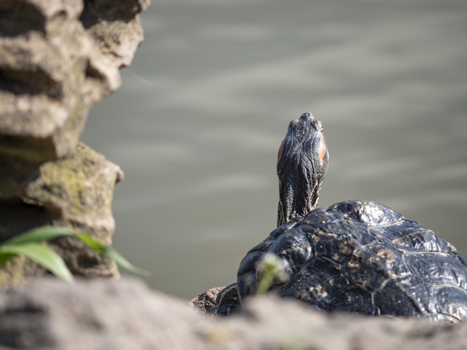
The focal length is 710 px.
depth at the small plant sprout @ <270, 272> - 34.4cm
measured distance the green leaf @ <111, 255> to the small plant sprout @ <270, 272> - 9.8cm
